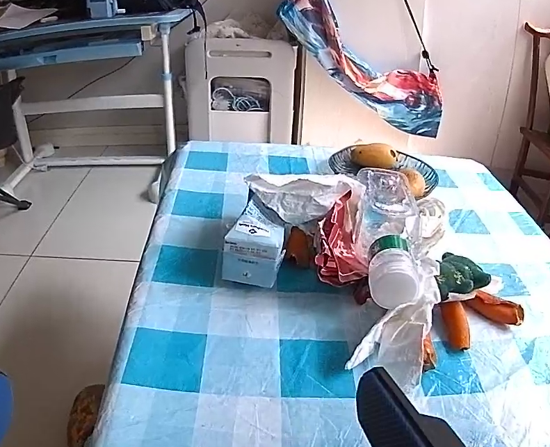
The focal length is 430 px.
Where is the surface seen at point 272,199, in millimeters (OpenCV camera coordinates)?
(-2, -20, 372)

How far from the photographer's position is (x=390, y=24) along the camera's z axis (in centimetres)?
125.8

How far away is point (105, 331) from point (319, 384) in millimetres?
695

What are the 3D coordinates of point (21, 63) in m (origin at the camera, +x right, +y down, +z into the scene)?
(-0.708, -0.487, 1.030)

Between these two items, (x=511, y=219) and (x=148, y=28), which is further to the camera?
(x=148, y=28)

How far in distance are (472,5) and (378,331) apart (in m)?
1.383

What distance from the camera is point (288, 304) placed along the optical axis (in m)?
0.354

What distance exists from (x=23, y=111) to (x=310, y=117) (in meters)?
1.053

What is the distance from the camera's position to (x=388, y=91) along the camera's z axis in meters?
1.319

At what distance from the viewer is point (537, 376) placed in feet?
0.977

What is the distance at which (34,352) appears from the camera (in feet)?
2.506

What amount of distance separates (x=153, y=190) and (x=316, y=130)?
1.923 feet

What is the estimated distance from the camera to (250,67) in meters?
1.316

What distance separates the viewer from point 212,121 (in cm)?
140.5

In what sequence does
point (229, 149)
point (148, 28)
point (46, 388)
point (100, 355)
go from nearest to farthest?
point (229, 149) < point (46, 388) < point (100, 355) < point (148, 28)

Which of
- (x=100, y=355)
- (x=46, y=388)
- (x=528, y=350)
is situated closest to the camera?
(x=528, y=350)

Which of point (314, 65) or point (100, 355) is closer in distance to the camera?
point (100, 355)

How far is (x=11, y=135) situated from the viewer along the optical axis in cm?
98.7

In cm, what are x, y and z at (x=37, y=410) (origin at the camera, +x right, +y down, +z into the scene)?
(-42.9, 35.0, 65.1)

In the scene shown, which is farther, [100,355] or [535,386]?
[100,355]

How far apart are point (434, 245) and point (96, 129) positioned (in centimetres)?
149.4

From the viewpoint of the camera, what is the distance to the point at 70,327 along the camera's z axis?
84.1 centimetres

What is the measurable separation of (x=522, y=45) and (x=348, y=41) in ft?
2.269
